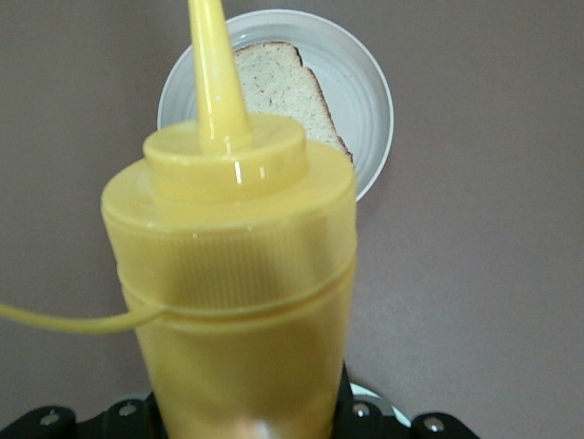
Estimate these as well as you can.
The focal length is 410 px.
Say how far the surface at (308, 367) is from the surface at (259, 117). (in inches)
2.4 inches.

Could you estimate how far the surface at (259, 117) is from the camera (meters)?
0.099 meters.

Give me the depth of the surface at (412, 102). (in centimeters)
37.3 centimeters.

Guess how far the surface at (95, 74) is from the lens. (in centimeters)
38.2 centimeters.

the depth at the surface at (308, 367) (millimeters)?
96 millimeters.

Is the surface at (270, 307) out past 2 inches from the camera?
Yes.

